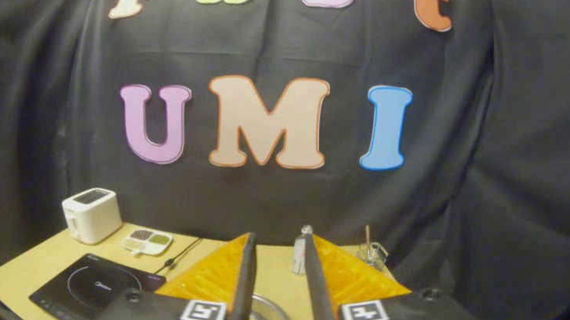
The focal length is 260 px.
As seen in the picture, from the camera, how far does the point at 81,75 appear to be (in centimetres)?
65.2

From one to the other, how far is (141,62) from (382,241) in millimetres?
1178

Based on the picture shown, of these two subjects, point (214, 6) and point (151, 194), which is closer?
point (214, 6)

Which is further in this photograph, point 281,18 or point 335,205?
point 335,205

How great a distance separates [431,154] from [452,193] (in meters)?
0.25

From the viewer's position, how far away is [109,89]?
0.69 metres

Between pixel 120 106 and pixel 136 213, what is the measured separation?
45.0 centimetres

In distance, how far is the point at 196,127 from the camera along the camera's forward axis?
775mm

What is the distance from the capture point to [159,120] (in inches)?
29.95

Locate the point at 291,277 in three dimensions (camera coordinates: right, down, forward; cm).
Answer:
(2.2, 41.2, 69.0)

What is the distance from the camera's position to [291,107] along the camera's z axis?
761 millimetres

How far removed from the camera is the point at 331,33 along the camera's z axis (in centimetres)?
70.6

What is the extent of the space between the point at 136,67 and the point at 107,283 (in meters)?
0.77

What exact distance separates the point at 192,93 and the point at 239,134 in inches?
8.65

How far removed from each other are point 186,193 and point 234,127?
32.2cm

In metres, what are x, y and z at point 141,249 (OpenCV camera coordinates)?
(-0.446, 0.338, 0.654)

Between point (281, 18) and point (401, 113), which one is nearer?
point (281, 18)

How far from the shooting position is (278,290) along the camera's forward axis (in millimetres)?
619

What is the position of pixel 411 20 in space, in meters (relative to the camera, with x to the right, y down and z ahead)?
(0.470, -0.559, 0.689)

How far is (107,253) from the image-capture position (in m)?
0.58

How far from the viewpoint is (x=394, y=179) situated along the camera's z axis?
0.84 m
